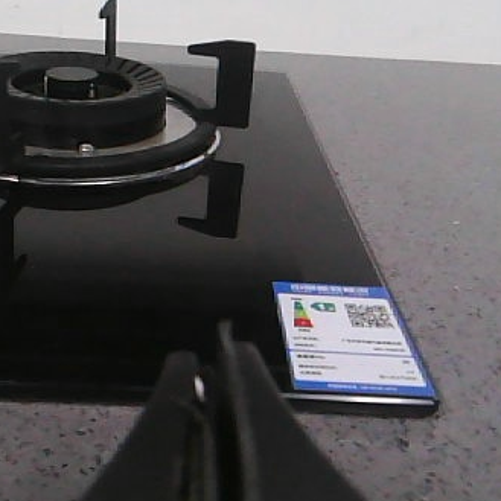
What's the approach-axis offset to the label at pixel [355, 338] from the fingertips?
The label at pixel [355, 338]: 132 mm.

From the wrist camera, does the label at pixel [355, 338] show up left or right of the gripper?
Right, I think.

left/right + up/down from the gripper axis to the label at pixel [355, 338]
Move 51 mm to the right and 66 mm down.

